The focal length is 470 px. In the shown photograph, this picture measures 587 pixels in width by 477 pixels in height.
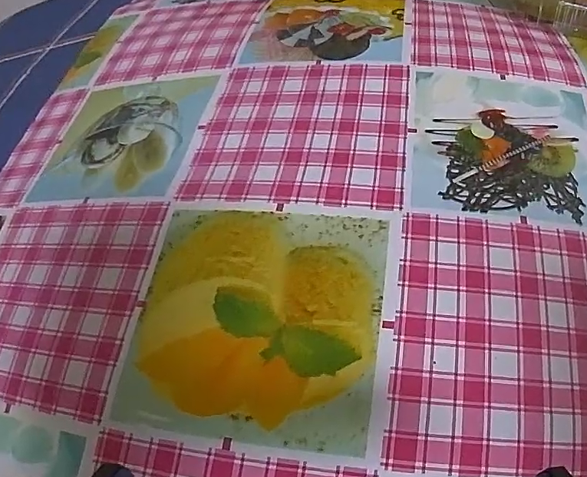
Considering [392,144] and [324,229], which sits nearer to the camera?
[324,229]

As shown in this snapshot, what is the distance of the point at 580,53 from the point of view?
11.74 inches

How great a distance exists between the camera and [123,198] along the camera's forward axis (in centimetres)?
26.8

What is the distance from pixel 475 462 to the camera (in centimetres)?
15.7

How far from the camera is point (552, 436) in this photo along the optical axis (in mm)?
157

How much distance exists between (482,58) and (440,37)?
39 mm

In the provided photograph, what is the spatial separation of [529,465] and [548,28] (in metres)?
0.344

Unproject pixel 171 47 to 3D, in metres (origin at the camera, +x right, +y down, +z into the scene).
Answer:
(-0.101, -0.162, 0.362)

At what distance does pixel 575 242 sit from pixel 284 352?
0.154 m

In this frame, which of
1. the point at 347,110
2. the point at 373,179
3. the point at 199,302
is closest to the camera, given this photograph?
the point at 199,302

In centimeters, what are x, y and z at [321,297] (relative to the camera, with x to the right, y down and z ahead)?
(1.2, 2.6, 21.0)

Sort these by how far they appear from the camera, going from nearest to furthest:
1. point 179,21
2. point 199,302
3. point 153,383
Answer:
point 153,383 → point 199,302 → point 179,21

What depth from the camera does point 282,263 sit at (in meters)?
0.224

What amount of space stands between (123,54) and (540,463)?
416 mm

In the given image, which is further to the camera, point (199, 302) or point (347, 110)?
point (347, 110)

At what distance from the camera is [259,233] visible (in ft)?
0.775

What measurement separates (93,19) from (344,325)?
0.461 metres

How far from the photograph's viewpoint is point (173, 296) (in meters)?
0.223

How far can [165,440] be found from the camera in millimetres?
180

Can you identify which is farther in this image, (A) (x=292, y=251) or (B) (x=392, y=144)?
(B) (x=392, y=144)

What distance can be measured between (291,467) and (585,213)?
0.196 m

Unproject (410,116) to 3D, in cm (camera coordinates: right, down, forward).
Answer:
(6.9, -7.6, 27.4)

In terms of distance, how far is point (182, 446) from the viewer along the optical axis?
0.583 feet
